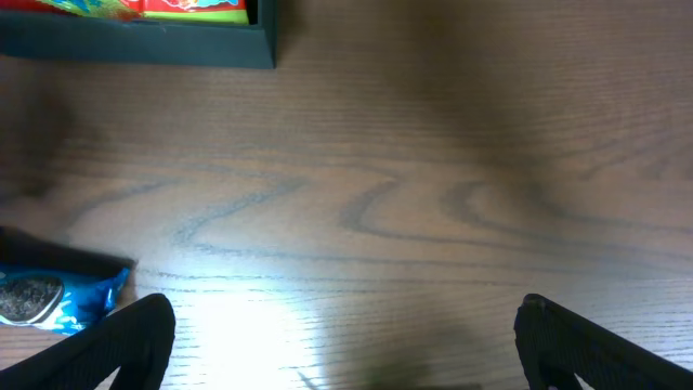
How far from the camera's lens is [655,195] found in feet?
1.107

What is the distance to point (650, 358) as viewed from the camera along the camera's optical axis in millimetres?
61

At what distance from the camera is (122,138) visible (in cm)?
28.1

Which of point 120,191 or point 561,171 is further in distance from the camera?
point 561,171

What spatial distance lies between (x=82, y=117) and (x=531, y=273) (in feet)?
1.338

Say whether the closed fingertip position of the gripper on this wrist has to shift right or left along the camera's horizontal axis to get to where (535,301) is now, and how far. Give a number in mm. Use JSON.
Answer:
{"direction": "right", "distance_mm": 48}

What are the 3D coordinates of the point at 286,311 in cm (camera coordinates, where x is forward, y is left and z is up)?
(30.0, 4.9, -10.1)

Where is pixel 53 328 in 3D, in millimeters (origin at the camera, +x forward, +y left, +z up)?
(241, 201, -94)

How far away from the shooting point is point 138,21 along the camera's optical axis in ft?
0.676

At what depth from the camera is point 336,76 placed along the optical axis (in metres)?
0.300

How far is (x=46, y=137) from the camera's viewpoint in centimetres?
27.4

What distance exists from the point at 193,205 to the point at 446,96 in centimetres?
23.6

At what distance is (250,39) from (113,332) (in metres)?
0.206

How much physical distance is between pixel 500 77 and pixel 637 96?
14.0cm

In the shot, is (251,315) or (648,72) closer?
(251,315)

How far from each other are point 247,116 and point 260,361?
0.680 ft

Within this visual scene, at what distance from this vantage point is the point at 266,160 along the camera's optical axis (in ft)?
0.967

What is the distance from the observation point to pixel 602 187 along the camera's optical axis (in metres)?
0.331

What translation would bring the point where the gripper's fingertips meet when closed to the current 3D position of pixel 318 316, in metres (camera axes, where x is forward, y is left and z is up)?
(0.208, 0.021, -0.072)

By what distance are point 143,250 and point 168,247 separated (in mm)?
20

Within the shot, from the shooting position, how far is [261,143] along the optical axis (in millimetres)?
294

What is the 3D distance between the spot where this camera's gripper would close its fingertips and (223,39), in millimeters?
206

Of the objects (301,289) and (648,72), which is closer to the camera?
(301,289)

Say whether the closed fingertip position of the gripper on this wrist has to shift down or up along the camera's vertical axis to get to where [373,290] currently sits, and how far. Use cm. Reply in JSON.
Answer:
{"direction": "down", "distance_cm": 5.0}

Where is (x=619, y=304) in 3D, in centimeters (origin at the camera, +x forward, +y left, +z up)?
(33.6, -26.7, -10.8)
